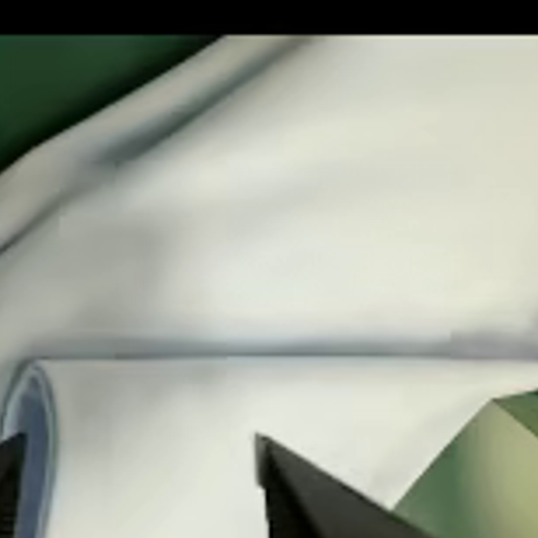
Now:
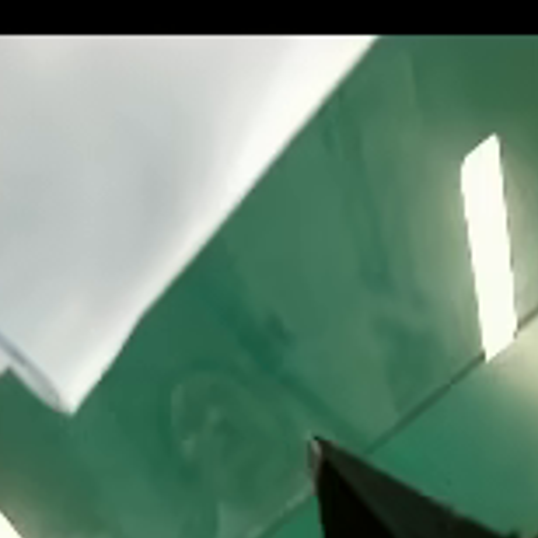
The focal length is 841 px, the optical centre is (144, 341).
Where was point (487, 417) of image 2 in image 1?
out of view
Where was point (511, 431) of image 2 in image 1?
out of view
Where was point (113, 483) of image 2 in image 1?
out of view
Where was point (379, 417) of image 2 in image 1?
out of view
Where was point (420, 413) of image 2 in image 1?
out of view
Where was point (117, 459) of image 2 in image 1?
out of view
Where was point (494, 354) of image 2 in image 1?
out of view
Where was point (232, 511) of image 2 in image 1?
out of view
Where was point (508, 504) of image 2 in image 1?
out of view
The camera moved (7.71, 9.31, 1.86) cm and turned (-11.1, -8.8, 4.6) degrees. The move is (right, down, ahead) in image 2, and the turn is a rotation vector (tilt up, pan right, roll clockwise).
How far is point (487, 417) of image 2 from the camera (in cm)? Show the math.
Match in image 1: out of view, so can't triangulate
Estimated depth ≈ 44.5 cm
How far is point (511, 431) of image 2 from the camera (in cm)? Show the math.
Match in image 1: out of view, so can't triangulate
Estimated depth ≈ 46.0 cm
